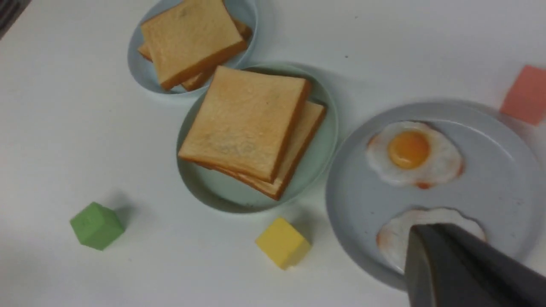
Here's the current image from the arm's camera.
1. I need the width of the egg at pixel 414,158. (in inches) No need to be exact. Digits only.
3
